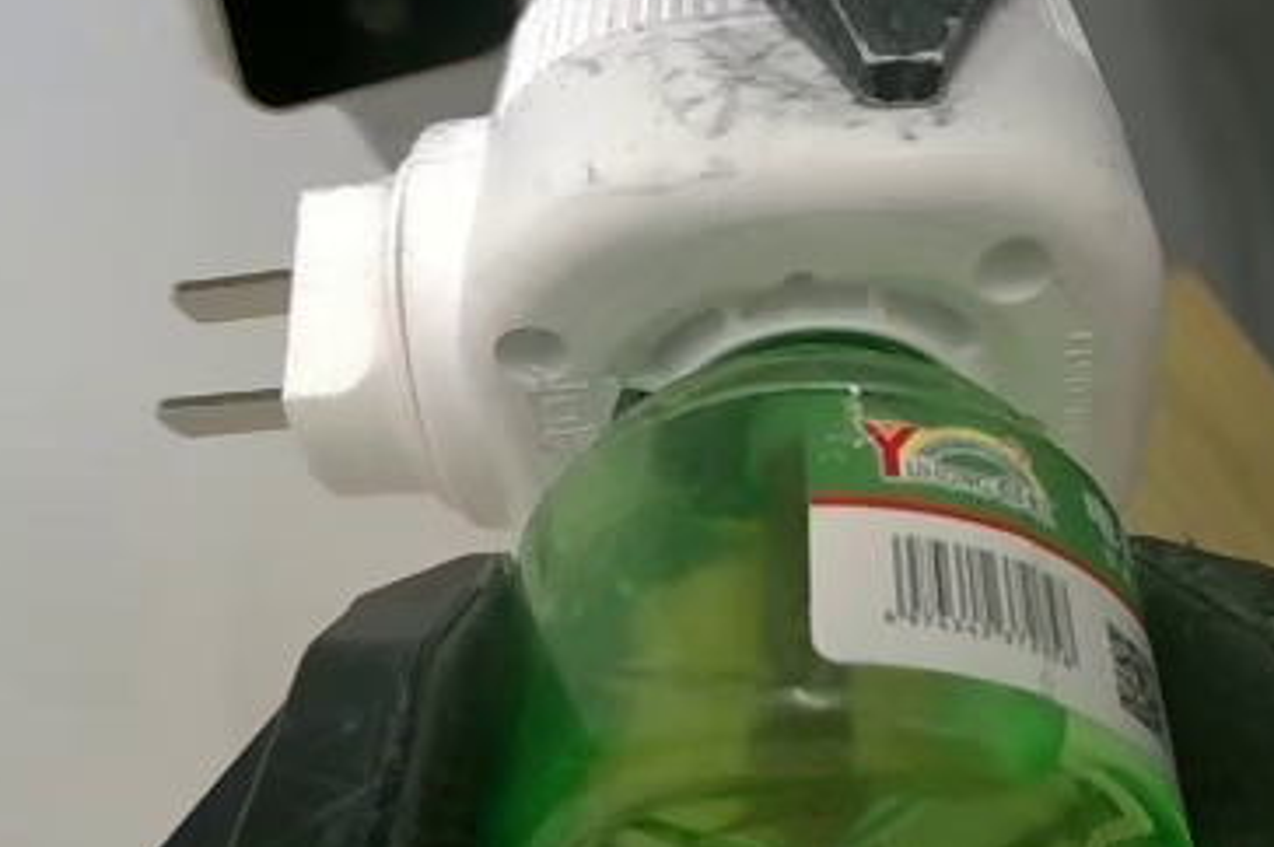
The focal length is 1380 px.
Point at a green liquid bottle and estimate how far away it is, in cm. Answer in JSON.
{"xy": [834, 782], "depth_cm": 6.9}
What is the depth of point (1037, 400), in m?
0.11
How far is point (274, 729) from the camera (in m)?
0.07
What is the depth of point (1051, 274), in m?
0.10
